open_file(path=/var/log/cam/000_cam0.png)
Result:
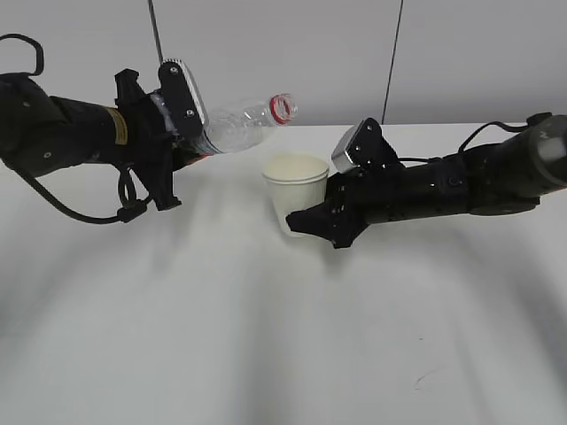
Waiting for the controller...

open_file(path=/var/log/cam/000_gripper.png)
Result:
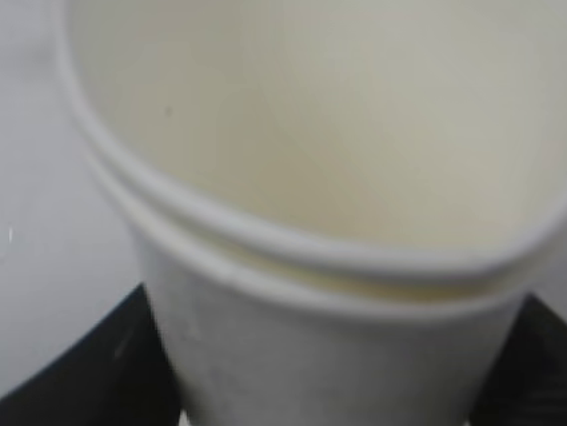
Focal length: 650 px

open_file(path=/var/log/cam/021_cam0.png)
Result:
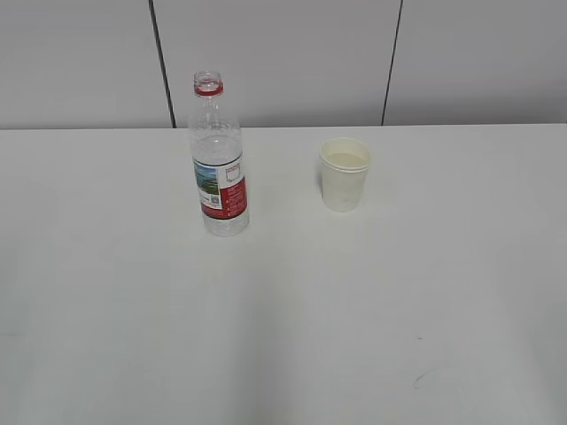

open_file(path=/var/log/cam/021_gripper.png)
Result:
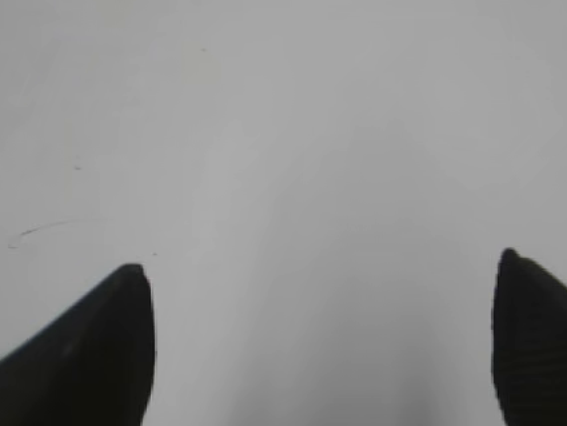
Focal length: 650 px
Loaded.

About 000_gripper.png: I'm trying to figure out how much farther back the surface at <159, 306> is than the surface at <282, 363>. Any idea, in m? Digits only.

0.021

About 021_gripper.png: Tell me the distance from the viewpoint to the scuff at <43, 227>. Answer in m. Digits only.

0.371

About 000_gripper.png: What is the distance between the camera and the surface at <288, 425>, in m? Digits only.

0.091

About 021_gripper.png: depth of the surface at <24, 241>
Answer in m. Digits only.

0.366

